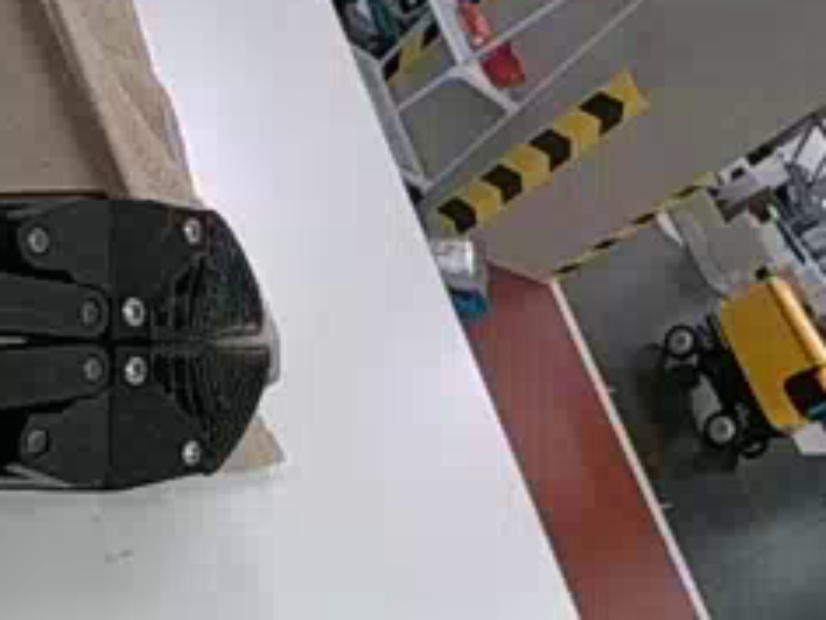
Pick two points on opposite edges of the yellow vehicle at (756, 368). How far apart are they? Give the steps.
Physical span ~ 74.3 cm
Edges: (725, 305), (789, 434)
Apparent span = sqrt((789 - 725)**2 + (434 - 305)**2) = 144 px
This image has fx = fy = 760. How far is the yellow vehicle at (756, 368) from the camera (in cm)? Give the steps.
Distance from the camera = focal length * physical span / apparent span = 760 * 74.3 / 144 = 392.1 cm
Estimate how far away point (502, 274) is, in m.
2.889
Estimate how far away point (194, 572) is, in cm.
26.0
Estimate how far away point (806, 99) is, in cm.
258.0
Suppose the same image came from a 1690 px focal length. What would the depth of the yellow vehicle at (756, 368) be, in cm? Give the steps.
Distance from the camera = focal length * physical span / apparent span = 1690 * 74.3 / 144 = 872.0 cm
